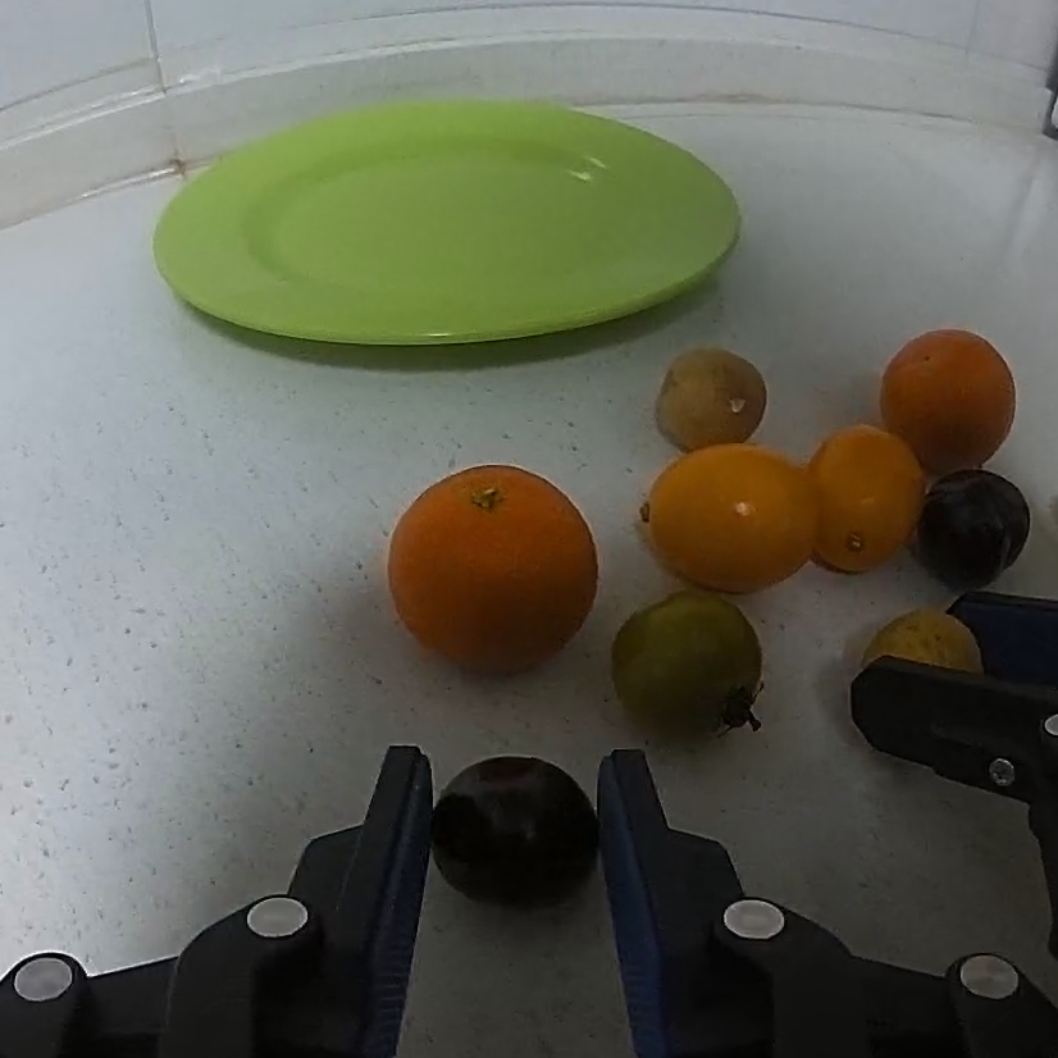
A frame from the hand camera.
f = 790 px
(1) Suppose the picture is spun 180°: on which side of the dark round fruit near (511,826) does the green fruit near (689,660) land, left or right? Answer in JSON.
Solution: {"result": "left"}
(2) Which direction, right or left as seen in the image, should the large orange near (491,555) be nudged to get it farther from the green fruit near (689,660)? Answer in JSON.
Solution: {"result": "left"}
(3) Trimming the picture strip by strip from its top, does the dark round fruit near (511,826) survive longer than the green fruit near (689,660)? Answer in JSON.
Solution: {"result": "yes"}
